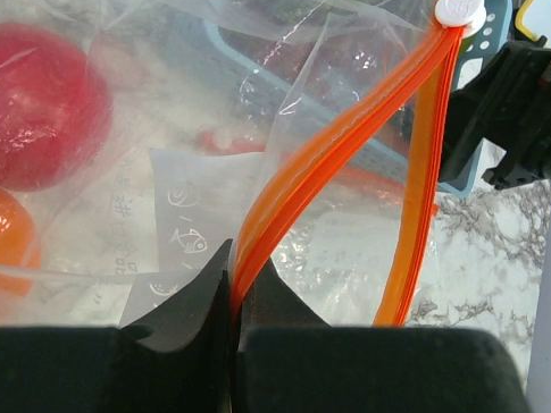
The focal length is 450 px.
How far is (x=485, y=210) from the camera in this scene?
1.965ft

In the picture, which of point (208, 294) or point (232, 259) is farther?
point (232, 259)

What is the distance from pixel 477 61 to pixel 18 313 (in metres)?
0.459

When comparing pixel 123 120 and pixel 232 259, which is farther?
pixel 123 120

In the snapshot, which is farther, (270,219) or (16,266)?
(16,266)

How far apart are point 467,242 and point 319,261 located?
278 mm

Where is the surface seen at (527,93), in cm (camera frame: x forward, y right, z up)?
(27.8, 15.7, 7.1)

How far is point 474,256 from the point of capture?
589mm

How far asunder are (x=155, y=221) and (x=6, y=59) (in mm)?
131

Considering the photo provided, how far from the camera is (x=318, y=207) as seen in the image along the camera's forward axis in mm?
396

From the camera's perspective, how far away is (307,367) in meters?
0.032

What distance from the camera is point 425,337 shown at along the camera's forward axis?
0.110 feet

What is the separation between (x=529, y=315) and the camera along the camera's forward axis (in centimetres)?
71.5

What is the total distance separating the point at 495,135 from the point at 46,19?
0.296 metres

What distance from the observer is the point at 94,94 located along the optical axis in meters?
0.271

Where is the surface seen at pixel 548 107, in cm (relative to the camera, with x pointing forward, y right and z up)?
(27.3, 16.7, 6.1)

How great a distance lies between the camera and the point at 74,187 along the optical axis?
0.272m

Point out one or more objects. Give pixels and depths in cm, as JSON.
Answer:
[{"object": "red apple", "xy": [21, 108], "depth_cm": 23.8}]
